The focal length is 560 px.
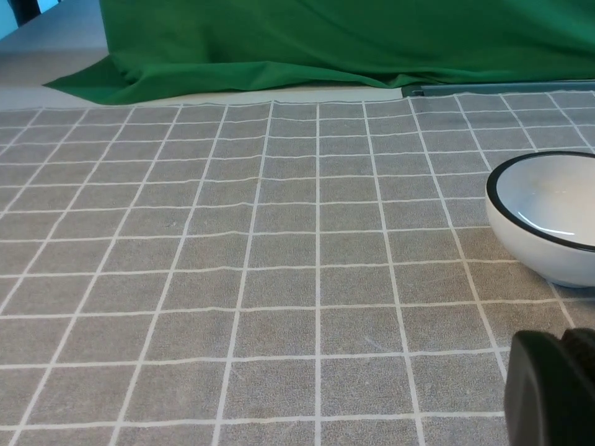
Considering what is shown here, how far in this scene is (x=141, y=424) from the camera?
27.2cm

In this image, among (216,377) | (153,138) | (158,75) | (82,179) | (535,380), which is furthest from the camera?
(158,75)

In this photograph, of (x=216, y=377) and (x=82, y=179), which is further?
(x=82, y=179)

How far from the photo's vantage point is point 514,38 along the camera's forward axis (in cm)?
58.8

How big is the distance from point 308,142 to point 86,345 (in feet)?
0.891

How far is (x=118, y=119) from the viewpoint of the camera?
0.571 m

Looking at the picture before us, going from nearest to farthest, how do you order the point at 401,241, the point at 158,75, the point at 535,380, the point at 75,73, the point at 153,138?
the point at 535,380 → the point at 401,241 → the point at 153,138 → the point at 158,75 → the point at 75,73

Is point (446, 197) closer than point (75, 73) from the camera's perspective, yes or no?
Yes

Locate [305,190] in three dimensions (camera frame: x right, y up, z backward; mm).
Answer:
(6, 26, -442)

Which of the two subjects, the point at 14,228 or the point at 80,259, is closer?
the point at 80,259

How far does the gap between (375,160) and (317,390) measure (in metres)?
0.247

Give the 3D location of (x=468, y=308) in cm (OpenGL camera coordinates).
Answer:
(10.0, -5.0, -32.3)

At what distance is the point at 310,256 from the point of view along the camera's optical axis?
372 millimetres

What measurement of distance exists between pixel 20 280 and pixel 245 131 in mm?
244

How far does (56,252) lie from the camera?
391 millimetres

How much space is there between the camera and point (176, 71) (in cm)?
60.3

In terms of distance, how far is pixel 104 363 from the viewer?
1.002 feet

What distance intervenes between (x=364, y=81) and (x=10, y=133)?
357 millimetres

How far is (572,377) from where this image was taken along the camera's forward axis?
93 mm

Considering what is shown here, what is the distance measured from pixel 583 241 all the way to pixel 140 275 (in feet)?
0.912

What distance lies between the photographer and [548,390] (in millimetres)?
91

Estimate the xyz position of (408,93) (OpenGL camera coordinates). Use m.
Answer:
(0.119, 0.140, -0.597)

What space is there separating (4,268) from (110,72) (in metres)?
0.333
